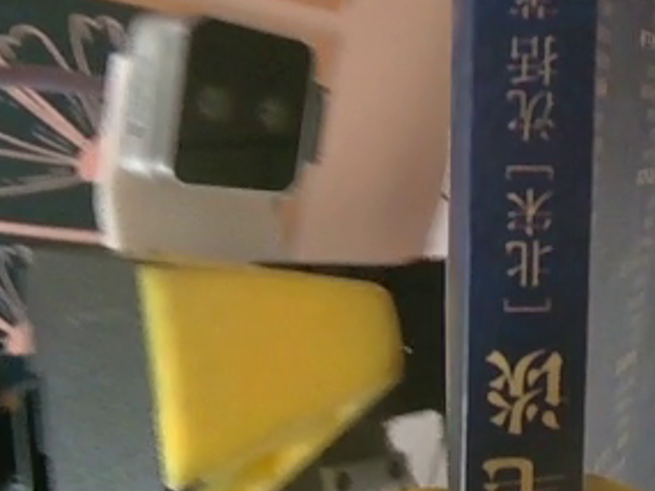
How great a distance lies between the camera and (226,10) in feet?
2.234

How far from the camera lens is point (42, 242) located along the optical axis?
0.703 m

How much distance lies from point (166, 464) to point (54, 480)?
0.032 meters

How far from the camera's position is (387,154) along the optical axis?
723 millimetres

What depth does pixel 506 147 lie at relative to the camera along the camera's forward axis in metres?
0.055

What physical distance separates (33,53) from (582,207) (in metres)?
0.663

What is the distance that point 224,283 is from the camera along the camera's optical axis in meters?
0.145

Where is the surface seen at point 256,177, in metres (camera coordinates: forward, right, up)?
(0.241, -0.018, 0.018)

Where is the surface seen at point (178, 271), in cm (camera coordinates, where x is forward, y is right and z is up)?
(14.6, -2.2, -0.4)

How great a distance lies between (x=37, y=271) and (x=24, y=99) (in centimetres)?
53.9

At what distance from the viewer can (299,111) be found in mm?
246

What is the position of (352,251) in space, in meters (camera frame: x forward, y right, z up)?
(0.741, 0.022, -0.004)

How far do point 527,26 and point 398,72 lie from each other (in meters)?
0.667

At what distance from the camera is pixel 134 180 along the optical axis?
23.0 centimetres

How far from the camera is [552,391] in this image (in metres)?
0.057

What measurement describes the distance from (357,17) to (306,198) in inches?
5.76

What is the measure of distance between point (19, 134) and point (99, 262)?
21.99 inches

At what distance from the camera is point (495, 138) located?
0.055m
